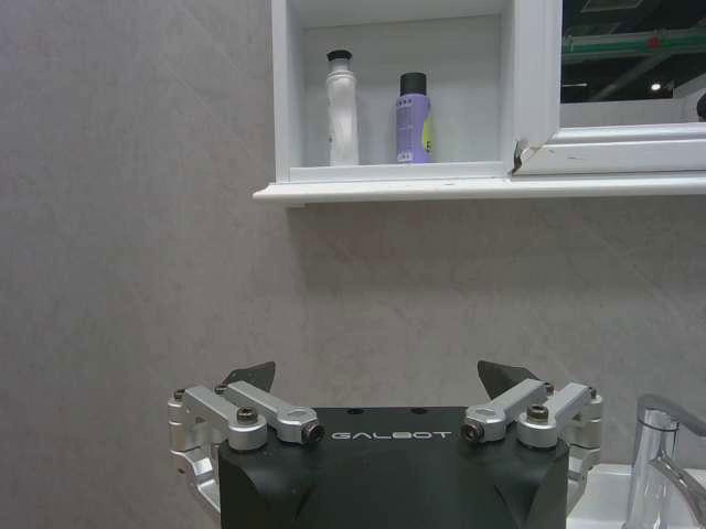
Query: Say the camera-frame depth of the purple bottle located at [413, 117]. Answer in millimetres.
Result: Looks like 547 mm.
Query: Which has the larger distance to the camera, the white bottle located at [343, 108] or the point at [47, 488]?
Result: The more distant is the point at [47, 488].
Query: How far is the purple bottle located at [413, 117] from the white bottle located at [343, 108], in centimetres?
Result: That's roughly 8.9 cm.
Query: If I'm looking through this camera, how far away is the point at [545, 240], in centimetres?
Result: That's 59.0 cm.
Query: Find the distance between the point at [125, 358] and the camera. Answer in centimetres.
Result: I'd say 69.8 cm.
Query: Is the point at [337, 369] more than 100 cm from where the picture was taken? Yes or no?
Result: No.
